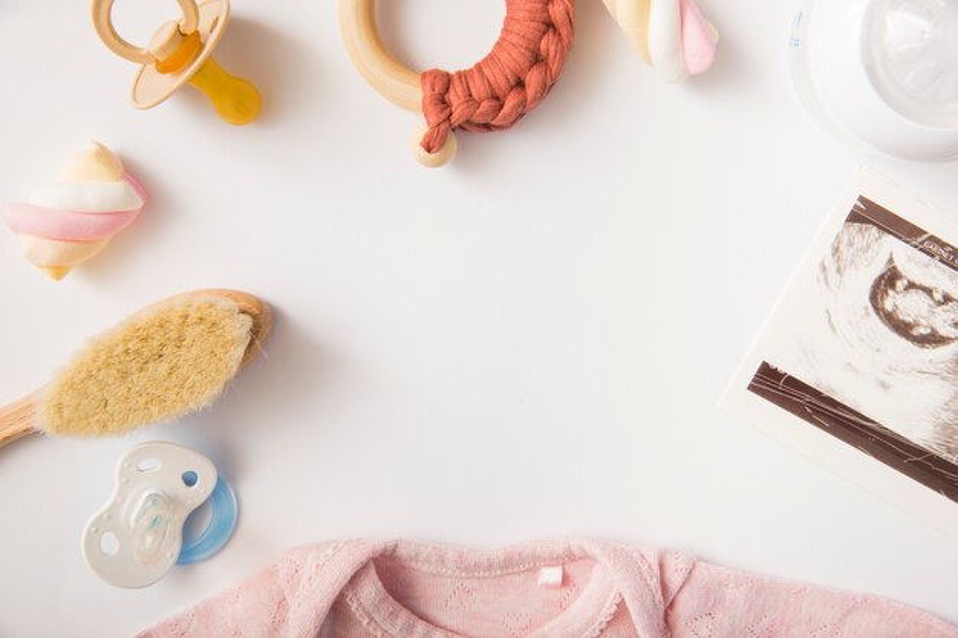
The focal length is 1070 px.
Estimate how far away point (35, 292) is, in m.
0.299
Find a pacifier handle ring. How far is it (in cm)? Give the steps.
Pixel: (215, 528)
Endpoints: (188, 563), (231, 488)
Size in the image = √((231 - 188)² + (563 - 488)²) = 86 px
Physical size ≈ 2.5 cm
Depth = focal length · physical size / size in the image = 1070 · 2.5 / 86 = 31.1 cm
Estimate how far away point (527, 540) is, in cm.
31.0
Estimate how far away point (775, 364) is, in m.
0.304
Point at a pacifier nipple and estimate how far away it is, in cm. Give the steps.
Pixel: (153, 528)
Endpoints: (146, 563), (159, 493)
Size in the image = √((159 - 146)² + (563 - 493)²) = 71 px
Physical size ≈ 2.0 cm
Depth = focal length · physical size / size in the image = 1070 · 2.0 / 71 = 30.1 cm
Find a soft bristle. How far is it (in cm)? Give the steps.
Pixel: (149, 369)
Endpoints: (37, 424), (251, 319)
Size in the image = √((251 - 37)² + (424 - 319)²) = 238 px
Physical size ≈ 6.3 cm
Depth = focal length · physical size / size in the image = 1070 · 6.3 / 238 = 28.3 cm
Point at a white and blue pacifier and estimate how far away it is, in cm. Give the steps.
Pixel: (156, 516)
Endpoints: (97, 572), (211, 464)
Size in the image = √((211 - 97)² + (572 - 464)²) = 157 px
Physical size ≈ 4.4 cm
Depth = focal length · physical size / size in the image = 1070 · 4.4 / 157 = 30.0 cm
